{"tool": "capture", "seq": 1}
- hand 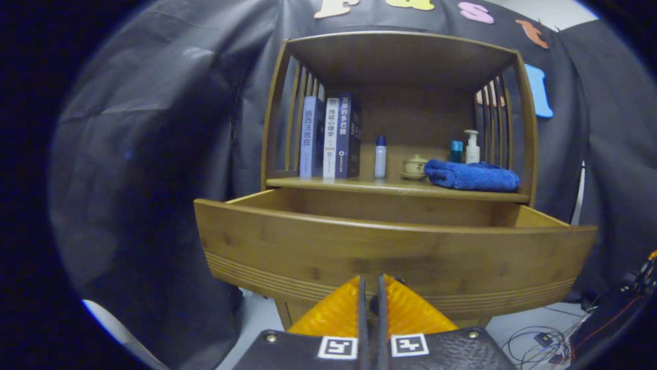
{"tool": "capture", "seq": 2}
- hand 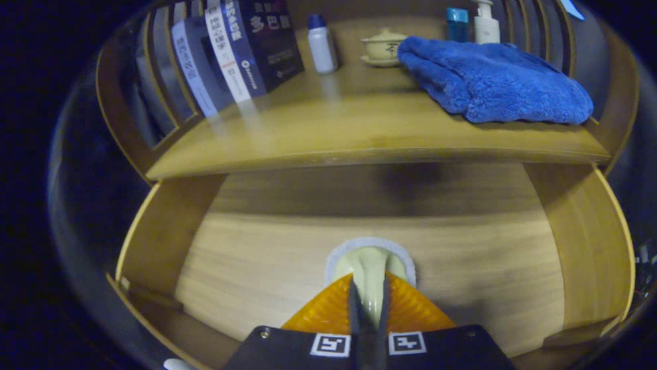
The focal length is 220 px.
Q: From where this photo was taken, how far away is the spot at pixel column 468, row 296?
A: 0.134m
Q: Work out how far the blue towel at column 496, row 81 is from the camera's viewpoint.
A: 0.095m
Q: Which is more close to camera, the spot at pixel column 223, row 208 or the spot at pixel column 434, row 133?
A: The spot at pixel column 434, row 133
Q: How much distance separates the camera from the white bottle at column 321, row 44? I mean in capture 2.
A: 0.276m
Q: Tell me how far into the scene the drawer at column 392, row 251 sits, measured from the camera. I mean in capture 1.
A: 0.168m
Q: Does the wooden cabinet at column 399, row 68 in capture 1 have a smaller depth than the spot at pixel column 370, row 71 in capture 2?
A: No
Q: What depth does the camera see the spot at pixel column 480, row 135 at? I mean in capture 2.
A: 0.119m
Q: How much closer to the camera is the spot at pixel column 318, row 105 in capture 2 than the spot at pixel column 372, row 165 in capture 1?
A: 0.498m
